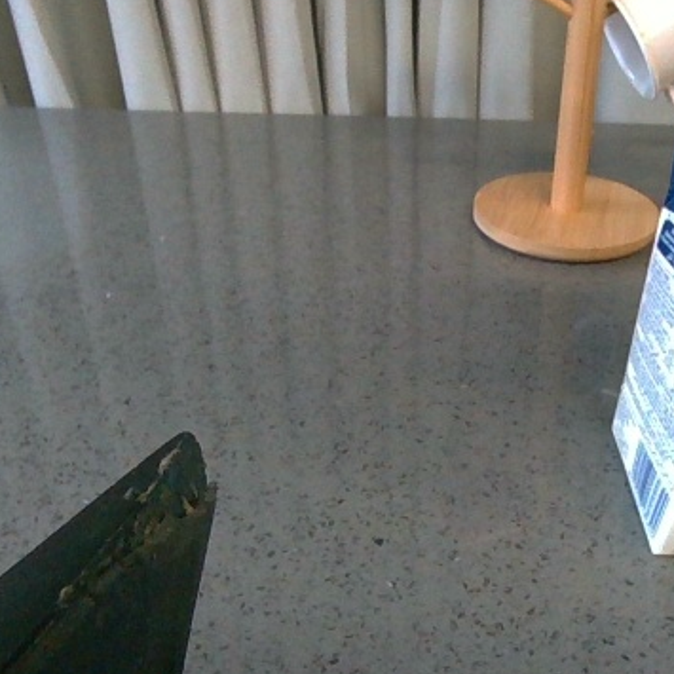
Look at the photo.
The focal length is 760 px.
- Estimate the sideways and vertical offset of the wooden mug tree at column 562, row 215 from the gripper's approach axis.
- Right by 2.9 in, down by 5.7 in.
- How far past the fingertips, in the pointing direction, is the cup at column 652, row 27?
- 14.6 in.
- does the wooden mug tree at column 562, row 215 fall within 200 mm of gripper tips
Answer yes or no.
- No.
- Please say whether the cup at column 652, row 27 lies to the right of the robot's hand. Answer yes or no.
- Yes.
